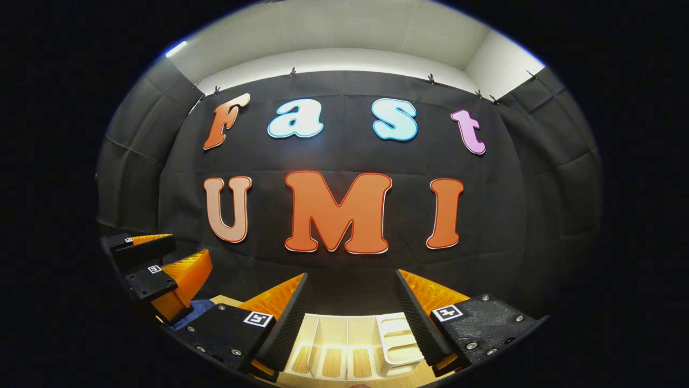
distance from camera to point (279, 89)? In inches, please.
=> I'd say 24.7 in.
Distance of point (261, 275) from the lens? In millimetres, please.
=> Close to 567 mm.
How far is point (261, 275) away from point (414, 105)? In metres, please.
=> I get 1.028 m.
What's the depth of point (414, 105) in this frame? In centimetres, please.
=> It's 61.9 cm away.
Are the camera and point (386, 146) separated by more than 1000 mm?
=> no
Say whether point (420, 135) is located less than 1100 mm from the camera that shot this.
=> yes
